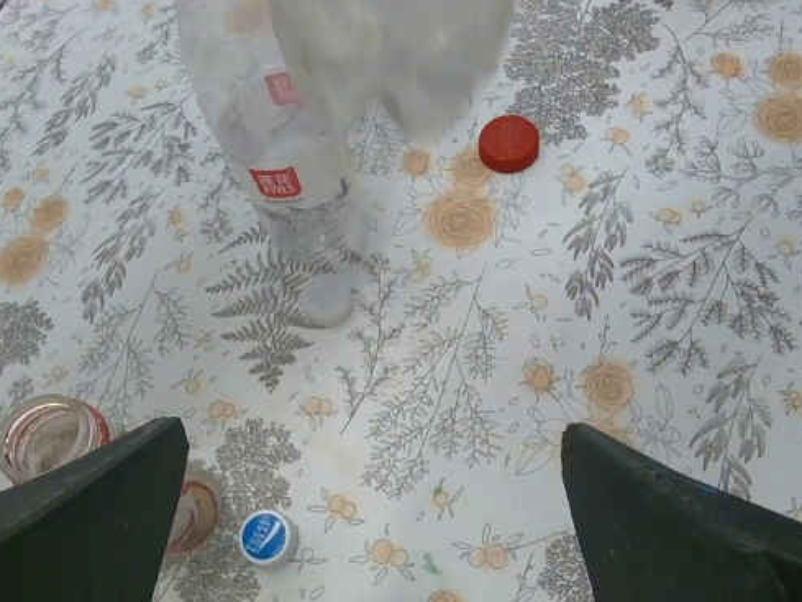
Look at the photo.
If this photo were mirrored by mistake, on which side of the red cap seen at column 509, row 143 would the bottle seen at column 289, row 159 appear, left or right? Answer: right
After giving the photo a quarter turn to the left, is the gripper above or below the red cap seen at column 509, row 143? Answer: below
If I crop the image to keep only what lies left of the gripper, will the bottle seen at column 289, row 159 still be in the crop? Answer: yes
